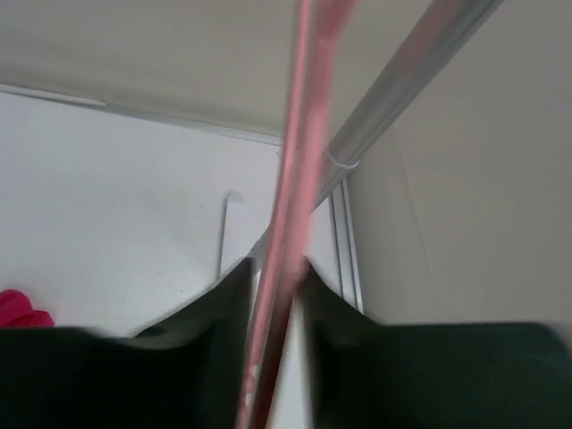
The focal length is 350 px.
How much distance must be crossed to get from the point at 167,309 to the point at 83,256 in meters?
0.152

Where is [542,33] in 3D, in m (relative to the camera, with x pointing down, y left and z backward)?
(-0.237, -0.329, -0.451)

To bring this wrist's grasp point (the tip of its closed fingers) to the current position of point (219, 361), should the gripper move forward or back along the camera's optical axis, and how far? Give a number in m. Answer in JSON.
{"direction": "back", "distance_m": 0.065}

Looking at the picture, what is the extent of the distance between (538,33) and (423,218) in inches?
11.88

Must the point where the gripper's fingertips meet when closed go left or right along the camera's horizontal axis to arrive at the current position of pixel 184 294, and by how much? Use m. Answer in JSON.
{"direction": "left", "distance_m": 0.161}

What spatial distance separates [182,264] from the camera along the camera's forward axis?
585 millimetres

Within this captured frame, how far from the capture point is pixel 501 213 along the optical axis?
475 millimetres

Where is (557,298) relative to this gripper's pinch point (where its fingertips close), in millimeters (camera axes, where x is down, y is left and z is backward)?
(73, -313, -249)

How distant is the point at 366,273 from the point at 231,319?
660mm

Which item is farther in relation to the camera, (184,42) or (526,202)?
(184,42)

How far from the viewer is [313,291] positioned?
0.332 ft

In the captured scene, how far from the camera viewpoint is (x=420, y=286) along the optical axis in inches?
23.42

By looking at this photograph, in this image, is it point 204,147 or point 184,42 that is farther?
point 204,147

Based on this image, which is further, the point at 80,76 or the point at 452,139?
the point at 80,76

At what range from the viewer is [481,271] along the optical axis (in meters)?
0.493

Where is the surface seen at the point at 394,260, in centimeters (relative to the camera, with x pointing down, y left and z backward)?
(8.2, -20.1, -66.6)

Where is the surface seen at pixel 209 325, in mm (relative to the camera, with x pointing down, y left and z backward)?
(24, 17, -78)

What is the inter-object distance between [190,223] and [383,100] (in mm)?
503

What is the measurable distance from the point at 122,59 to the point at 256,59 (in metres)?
0.224

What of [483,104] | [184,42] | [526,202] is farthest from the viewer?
[184,42]

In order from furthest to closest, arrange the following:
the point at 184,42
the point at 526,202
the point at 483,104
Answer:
the point at 184,42 → the point at 483,104 → the point at 526,202

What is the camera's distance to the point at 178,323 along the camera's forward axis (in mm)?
79

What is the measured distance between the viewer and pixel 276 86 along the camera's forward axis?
663 mm

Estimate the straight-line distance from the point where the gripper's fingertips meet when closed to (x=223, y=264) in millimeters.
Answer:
463

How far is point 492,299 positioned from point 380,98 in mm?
414

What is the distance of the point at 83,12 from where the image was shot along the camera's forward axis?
0.513 metres

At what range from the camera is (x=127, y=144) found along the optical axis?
63.7 centimetres
